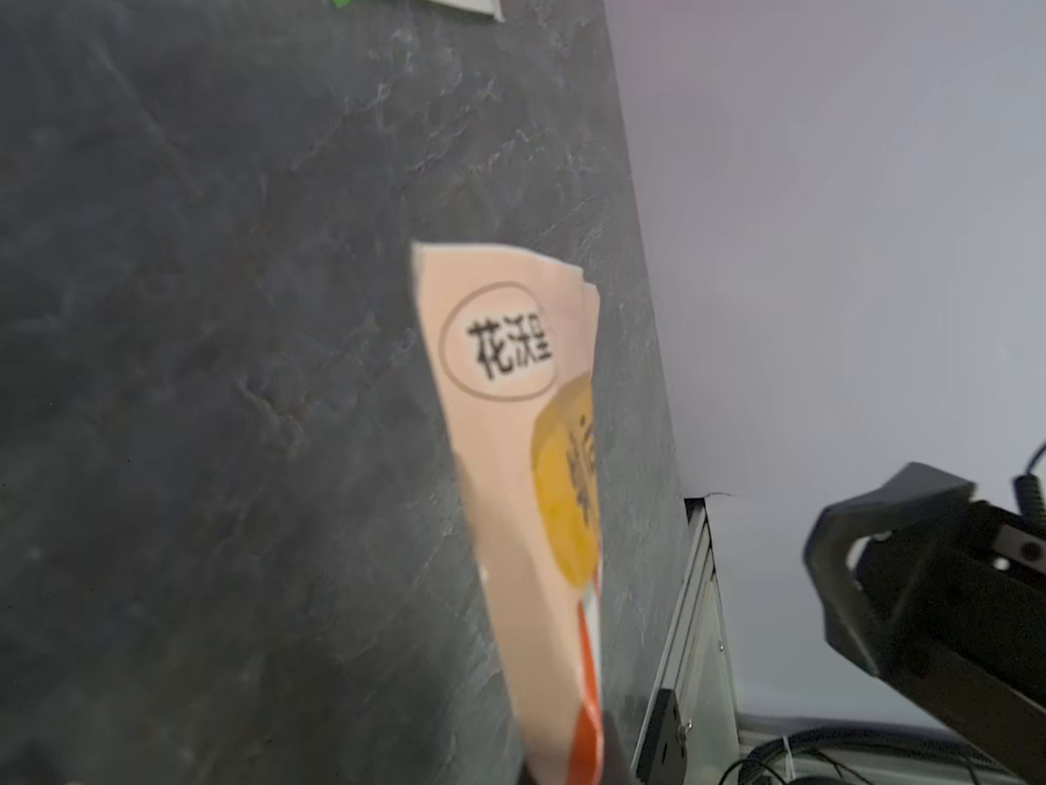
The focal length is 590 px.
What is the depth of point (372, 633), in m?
0.167
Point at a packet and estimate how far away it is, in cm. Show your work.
Location: (507, 305)
Edge pixels: (505, 246), (522, 734)
Apparent size = √((522 − 505)² + (734 − 246)²) = 488 px
Physical size ≈ 6.0 cm
Depth = focal length × physical size ÷ apparent size = 590 × 6.0 ÷ 488 = 7.3 cm
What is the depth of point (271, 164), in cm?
14.8
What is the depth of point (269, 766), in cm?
13.5
